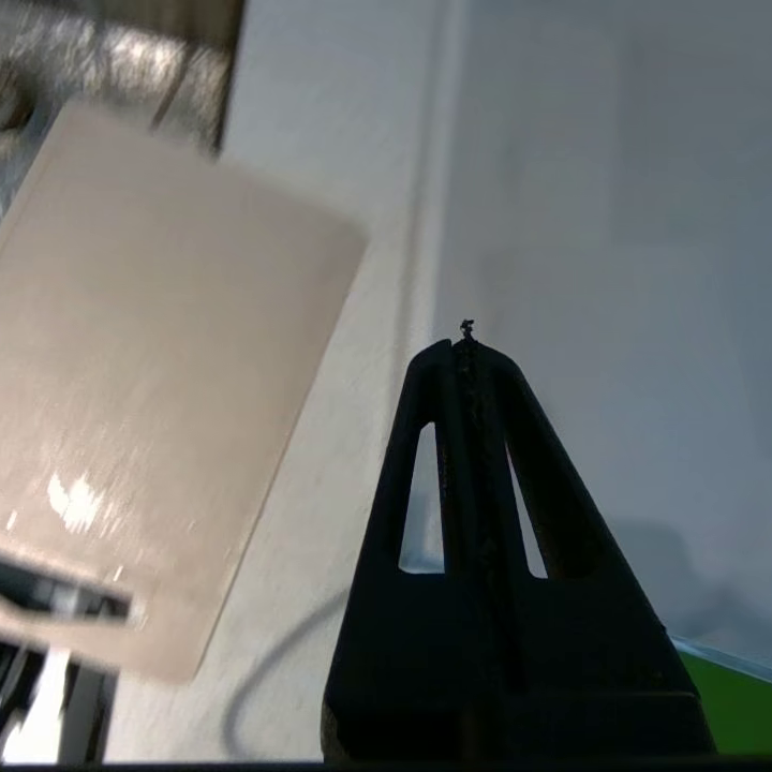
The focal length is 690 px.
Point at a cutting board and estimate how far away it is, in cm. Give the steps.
Pixel: (86, 448)
Edge pixels: (5, 638), (206, 160)
Size in pixels = sqrt((206 - 5)^2 + (638 - 160)^2) = 519 px
Physical size: about 37.9 cm
Distance from the camera = focal length * physical size / size in pixels = 690 * 37.9 / 519 = 50.4 cm
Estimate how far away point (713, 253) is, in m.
0.627
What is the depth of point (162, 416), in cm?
51.3
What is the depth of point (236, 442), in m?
0.524
